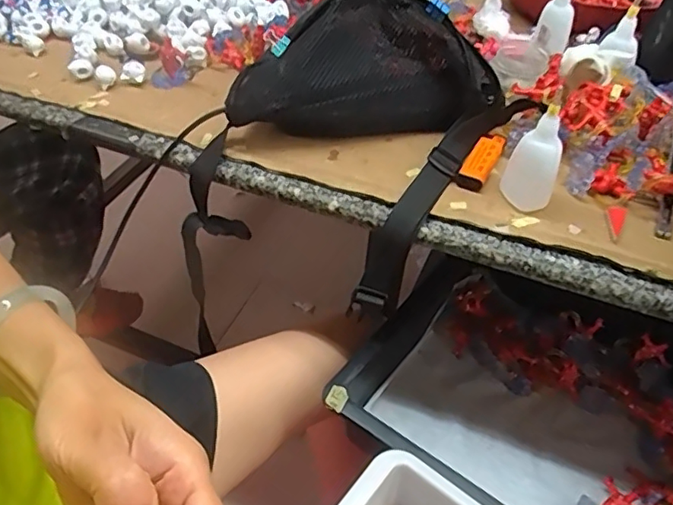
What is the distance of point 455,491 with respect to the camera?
473 mm

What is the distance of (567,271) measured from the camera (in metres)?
0.462

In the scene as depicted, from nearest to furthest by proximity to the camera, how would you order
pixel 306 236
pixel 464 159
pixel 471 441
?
pixel 464 159 < pixel 471 441 < pixel 306 236

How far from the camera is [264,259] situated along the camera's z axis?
143.1 cm

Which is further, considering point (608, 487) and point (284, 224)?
point (284, 224)

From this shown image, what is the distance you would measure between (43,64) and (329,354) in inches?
19.44

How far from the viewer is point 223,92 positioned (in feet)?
2.113

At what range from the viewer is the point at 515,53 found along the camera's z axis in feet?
2.117

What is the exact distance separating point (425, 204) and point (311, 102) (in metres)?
0.146

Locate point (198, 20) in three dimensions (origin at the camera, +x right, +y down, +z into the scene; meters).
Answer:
(-0.168, -0.282, 0.697)

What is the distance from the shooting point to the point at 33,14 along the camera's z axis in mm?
737

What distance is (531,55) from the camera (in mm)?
631

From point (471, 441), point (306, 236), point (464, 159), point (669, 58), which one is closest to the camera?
point (464, 159)

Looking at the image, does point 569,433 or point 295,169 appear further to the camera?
point 569,433

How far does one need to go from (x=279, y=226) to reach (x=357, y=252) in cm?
21.3

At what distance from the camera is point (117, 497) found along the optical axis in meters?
0.197

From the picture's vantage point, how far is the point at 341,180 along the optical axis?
1.729 ft

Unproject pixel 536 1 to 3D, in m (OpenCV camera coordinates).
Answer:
(0.259, -0.325, 0.767)

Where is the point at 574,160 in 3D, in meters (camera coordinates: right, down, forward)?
(0.218, -0.084, 0.537)

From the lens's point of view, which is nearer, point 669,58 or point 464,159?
point 464,159

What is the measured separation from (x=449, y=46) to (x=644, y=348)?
388mm

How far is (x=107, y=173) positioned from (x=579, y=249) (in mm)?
727

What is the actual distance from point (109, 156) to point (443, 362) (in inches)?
23.58
